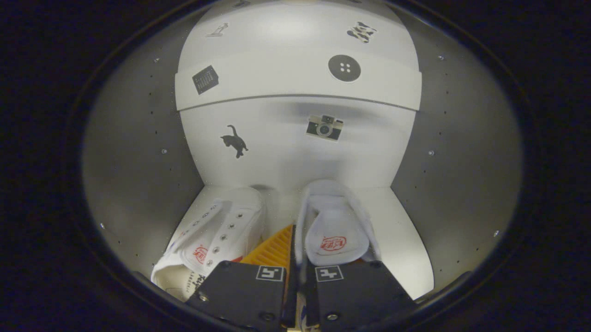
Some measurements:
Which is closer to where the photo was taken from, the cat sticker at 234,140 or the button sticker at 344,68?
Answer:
The button sticker
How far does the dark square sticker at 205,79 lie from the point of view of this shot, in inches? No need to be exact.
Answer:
5 in
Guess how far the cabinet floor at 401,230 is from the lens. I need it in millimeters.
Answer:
161 mm
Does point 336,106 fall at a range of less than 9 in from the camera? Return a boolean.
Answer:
True
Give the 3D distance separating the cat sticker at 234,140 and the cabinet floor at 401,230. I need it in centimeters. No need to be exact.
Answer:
27 cm
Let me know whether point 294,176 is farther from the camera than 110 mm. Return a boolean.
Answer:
True
